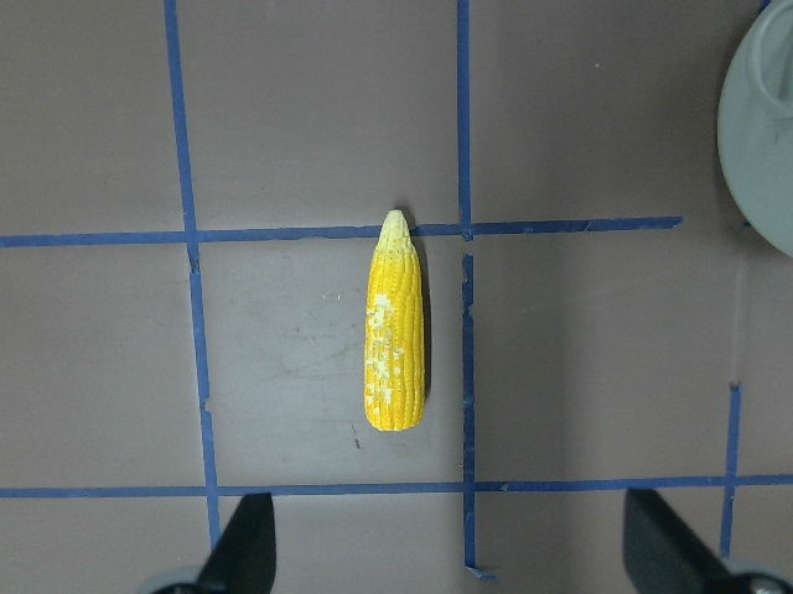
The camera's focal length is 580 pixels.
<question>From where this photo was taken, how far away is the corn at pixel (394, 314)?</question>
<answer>46.3 cm or so.</answer>
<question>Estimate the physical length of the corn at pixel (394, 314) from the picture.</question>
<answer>Roughly 18.0 cm.</answer>
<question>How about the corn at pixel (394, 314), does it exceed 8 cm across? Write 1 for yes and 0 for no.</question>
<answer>0</answer>
